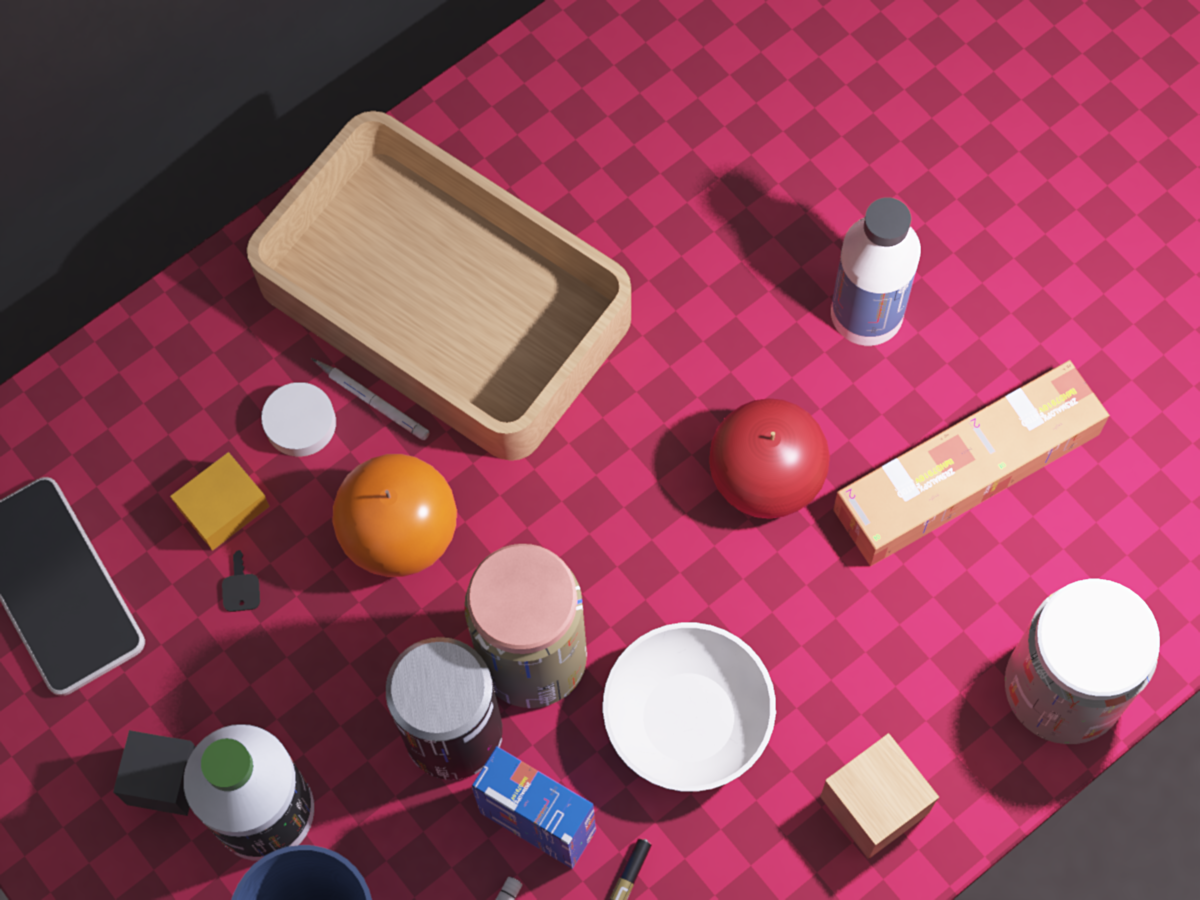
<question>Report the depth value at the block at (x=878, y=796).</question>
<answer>around 1.45m</answer>
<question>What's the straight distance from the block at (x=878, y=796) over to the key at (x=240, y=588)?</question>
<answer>around 0.46m</answer>
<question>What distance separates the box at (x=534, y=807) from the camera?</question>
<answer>around 1.41m</answer>
